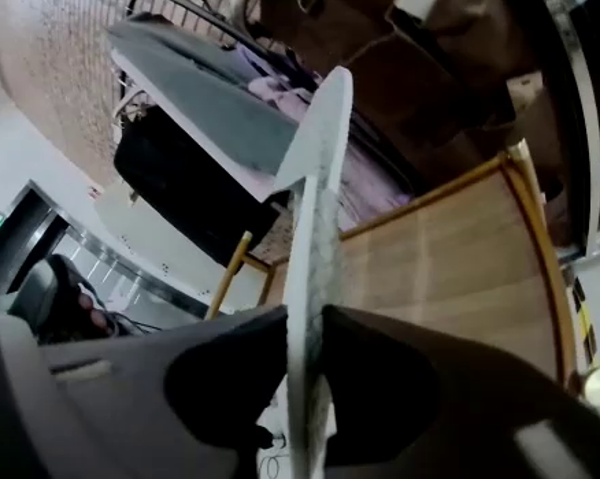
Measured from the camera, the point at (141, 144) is 56.4 centimeters away.
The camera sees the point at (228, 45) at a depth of 36.9 centimeters.
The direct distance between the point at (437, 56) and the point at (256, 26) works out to 25.7 centimeters.
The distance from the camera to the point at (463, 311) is 19.2 centimeters.
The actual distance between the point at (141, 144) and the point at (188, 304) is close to 221.3 centimeters.
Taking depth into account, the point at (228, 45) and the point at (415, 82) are 47.8 centimeters apart.
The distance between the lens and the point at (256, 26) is 20.6 centimeters.
